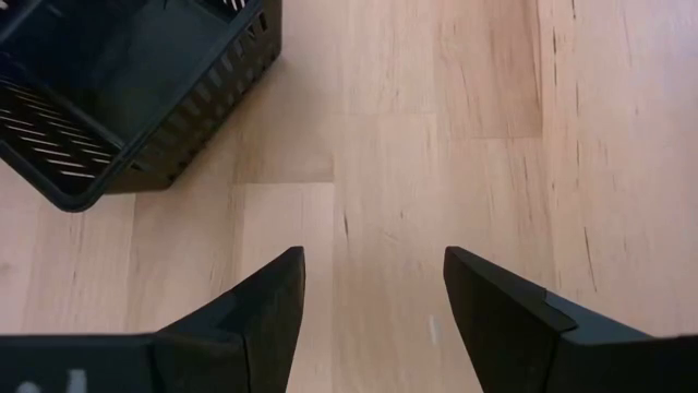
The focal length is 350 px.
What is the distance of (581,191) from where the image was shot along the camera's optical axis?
0.15m

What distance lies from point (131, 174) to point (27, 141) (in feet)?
0.12

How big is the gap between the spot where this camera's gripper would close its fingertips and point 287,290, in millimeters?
37

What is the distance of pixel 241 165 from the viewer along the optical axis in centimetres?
16.1

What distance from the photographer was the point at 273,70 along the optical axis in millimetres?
168

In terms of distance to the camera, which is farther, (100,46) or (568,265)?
(100,46)

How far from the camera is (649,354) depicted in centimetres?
4.4

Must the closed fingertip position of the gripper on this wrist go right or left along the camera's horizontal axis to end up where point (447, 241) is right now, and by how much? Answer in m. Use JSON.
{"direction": "right", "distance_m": 0.031}

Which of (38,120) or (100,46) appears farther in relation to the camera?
(100,46)

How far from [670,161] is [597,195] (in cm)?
3.5

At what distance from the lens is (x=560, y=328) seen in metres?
0.06

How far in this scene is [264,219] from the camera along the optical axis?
156 millimetres

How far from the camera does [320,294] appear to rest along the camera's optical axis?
0.487ft

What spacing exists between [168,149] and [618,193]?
0.18 metres

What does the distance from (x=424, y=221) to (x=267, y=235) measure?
6.8cm

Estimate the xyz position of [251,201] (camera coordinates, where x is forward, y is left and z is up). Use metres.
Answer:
(0.157, 0.042, -0.001)

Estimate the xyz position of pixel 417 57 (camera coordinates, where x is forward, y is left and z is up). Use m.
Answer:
(0.165, -0.032, 0.066)

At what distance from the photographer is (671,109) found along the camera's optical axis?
15.4 centimetres

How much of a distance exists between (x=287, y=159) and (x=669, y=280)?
0.17 m

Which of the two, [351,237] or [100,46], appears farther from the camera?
[100,46]

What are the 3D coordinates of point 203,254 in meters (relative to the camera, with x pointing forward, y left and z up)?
(0.154, 0.063, -0.024)

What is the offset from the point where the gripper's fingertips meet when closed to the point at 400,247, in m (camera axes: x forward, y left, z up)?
(0.041, -0.012, -0.002)

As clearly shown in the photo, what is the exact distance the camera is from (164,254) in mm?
155

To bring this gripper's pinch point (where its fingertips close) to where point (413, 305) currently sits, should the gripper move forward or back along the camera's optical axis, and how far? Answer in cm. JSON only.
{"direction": "forward", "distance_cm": 3.6}

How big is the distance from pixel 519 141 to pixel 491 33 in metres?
0.05
